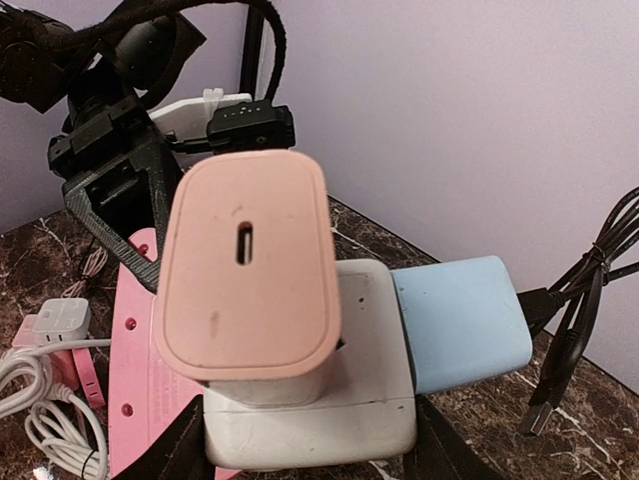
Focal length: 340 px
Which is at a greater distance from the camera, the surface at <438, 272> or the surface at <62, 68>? the surface at <62, 68>
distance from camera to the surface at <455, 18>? 436 mm
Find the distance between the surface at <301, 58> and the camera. 665 mm
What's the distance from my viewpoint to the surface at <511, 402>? 363 mm
